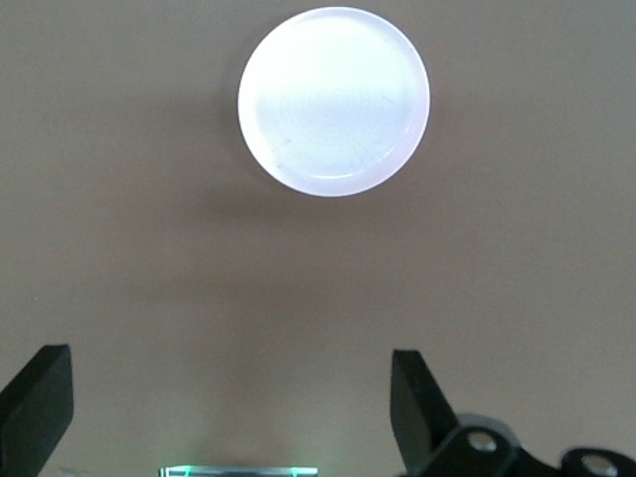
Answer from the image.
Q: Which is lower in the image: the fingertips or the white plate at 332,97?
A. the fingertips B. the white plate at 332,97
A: A. the fingertips
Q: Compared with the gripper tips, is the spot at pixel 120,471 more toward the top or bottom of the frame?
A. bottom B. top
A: A. bottom
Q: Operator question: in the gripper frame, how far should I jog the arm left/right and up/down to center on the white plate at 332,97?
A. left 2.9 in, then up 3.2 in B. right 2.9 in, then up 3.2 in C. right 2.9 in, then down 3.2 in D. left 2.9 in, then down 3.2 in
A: B. right 2.9 in, then up 3.2 in
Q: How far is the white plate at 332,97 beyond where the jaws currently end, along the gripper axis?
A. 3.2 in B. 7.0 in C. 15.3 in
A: C. 15.3 in
